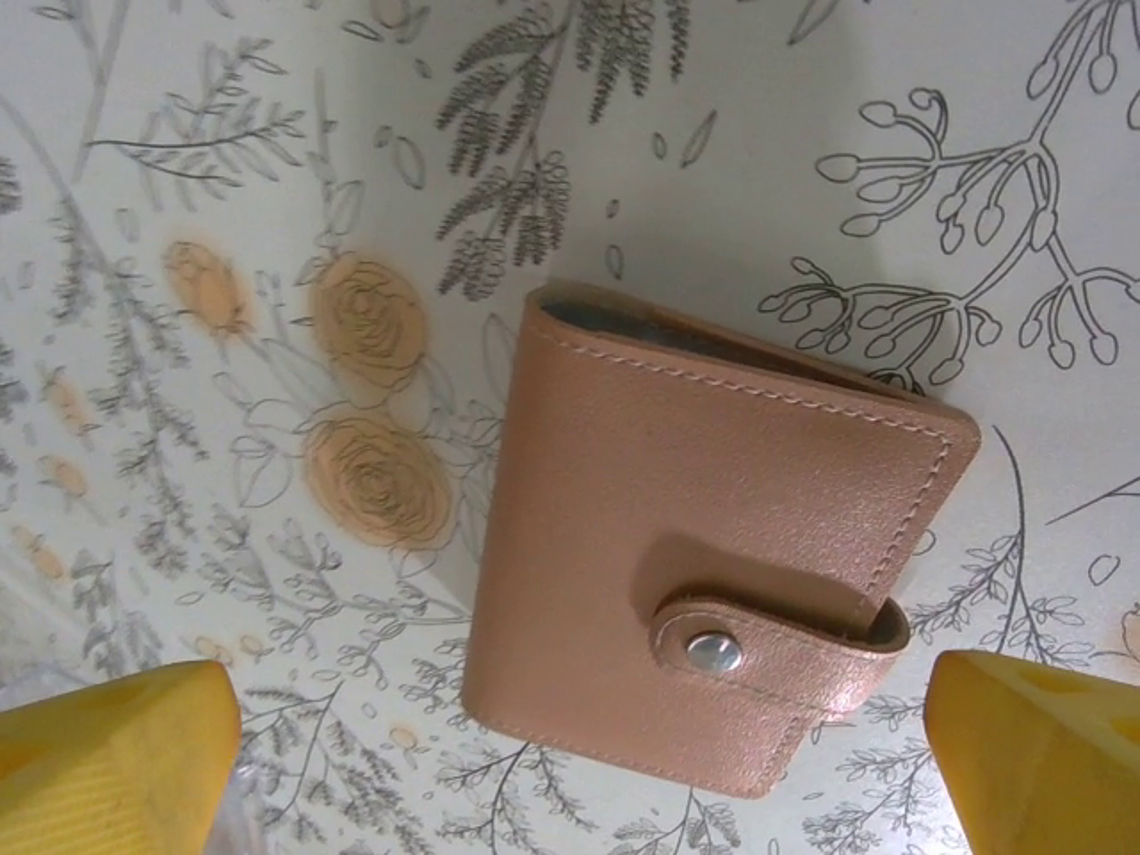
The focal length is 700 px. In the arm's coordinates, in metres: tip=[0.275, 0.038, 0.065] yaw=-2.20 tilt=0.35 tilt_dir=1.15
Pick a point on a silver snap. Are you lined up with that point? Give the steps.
Silver snap: at (715, 651)
Spot straight below the gripper: (644, 542)
Error right in the picture ≈ 0.014 m
Error up in the picture ≈ -0.019 m
Picture right, in the arm's axes = (cos(yaw), sin(yaw)) = (cos(-2.20), sin(-2.20)) = (-0.589, -0.808)
Picture up, in the arm's axes = (-sin(yaw), cos(yaw)) = (0.808, -0.589)
Move = error right × picture right + error up × picture up = 0.014 × (-0.589, -0.808) + (-0.019) × (0.808, -0.589) = (-0.024, 0.000) m
New position = tip + move = (0.275, 0.038) + (-0.024, 0.000) = (0.251, 0.038) m
Length of the move = √((-0.024)² + 0.000²) = 0.024 m
Lined up (within 0.02 m)? 0.024 ≥ 0.02, so no
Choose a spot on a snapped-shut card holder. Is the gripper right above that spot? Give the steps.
Snapped-shut card holder: at (715, 503)
Spot straight below the gripper: (644, 542)
Error right in the picture ≈ 0.011 m
Error up in the picture ≈ 0.009 m
Picture right, in the arm's axes = (cos(yaw), sin(yaw)) = (cos(-2.20), sin(-2.20)) = (-0.589, -0.808)
Picture up, in the arm's axes = (-sin(yaw), cos(yaw)) = (0.808, -0.589)
Move = error right × picture right + error up × picture up = 0.011 × (-0.589, -0.808) + 0.009 × (0.808, -0.589) = (0.001, -0.014) m
New position = tip + move = (0.275, 0.038) + (0.001, -0.014) = (0.276, 0.024) m
Length of the move = √(0.001² + (-0.014)²) = 0.014 m
Lined up (within 0.02 m)? 0.014 < 0.02, so yes
